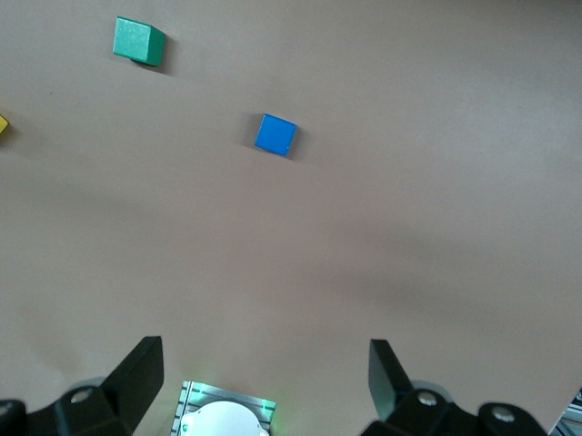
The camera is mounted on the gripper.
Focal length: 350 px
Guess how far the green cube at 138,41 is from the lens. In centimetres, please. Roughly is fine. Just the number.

48

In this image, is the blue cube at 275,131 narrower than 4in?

Yes.

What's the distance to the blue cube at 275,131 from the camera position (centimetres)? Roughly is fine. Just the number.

52

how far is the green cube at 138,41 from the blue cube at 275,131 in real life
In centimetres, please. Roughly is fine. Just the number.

22

